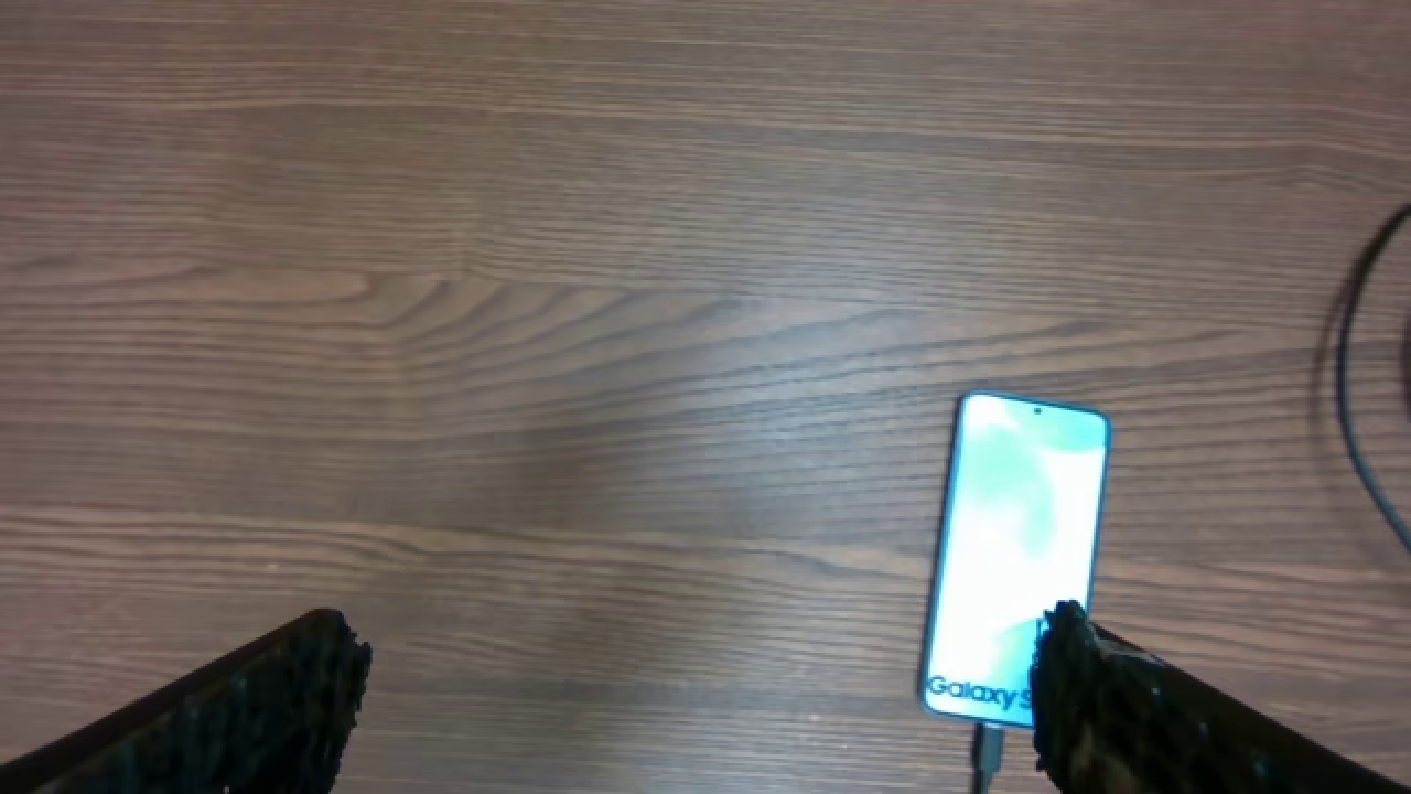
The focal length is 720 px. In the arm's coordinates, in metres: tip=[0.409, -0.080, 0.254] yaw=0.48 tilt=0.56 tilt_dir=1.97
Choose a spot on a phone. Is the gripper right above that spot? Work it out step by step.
Phone: at (1021, 519)
Going straight down, the gripper lands at: (677, 521)
Offset right in the picture ≈ 0.169 m
Offset up in the picture ≈ 0.002 m
Picture right, in the arm's axes = (cos(yaw), sin(yaw)) = (cos(0.48), sin(0.48)) = (0.887, 0.462)
Picture up, in the arm's axes = (-sin(yaw), cos(yaw)) = (-0.462, 0.887)
Move = offset right × picture right + offset up × picture up = 0.169 × (0.887, 0.462) + 0.002 × (-0.462, 0.887) = (0.149, 0.080) m
Target = tip + move = (0.409, -0.080) + (0.149, 0.080) = (0.558, 0.000) m
Distance to move = √(0.149² + 0.080²) = 0.169 m
Lined up (within 0.02 m)? 0.169 ≥ 0.02, so no
